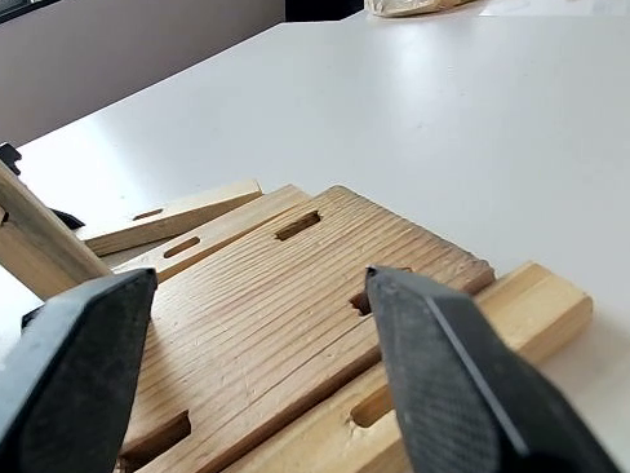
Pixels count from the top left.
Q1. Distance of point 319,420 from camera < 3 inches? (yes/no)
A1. No

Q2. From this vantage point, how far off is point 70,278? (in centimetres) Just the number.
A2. 18.6

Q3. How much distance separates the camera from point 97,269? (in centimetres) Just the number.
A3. 18.7

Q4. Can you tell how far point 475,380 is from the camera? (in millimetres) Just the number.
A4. 59

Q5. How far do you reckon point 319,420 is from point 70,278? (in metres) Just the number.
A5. 0.142

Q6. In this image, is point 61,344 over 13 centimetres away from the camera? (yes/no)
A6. No

